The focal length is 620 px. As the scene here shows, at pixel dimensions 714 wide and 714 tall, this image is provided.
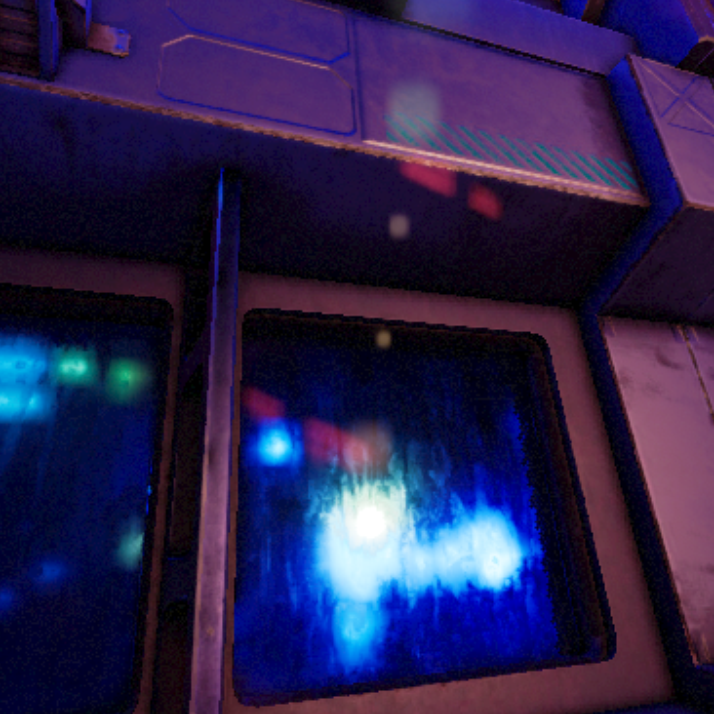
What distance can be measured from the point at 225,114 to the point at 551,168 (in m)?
1.11

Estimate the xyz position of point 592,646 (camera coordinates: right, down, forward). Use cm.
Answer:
(78, 94, 213)

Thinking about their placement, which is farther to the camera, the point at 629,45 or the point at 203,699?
the point at 629,45

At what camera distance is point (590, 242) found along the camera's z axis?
2.28 m

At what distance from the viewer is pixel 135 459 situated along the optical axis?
1984mm

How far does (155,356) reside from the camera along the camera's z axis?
6.97 ft

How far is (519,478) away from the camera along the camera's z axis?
238cm

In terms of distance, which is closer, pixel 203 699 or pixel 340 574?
pixel 203 699

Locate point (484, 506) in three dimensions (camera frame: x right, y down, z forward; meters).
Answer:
(0.47, 0.52, 2.29)

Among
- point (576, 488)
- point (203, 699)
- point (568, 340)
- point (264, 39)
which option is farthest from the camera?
point (568, 340)

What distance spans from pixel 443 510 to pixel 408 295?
2.55ft

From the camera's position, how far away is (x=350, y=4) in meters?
2.08

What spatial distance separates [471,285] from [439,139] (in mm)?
624

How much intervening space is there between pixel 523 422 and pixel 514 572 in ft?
1.84

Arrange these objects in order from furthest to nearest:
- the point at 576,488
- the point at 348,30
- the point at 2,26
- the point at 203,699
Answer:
1. the point at 576,488
2. the point at 348,30
3. the point at 2,26
4. the point at 203,699

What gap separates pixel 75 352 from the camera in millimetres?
2051

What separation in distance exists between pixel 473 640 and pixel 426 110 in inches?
68.1

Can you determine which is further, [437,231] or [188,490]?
[437,231]

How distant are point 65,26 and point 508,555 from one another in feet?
6.95

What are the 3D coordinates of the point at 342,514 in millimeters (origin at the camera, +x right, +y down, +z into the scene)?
(-41, 501, 2117)

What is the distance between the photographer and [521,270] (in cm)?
235

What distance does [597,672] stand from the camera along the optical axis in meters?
1.99

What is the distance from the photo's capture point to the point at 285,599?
1964mm
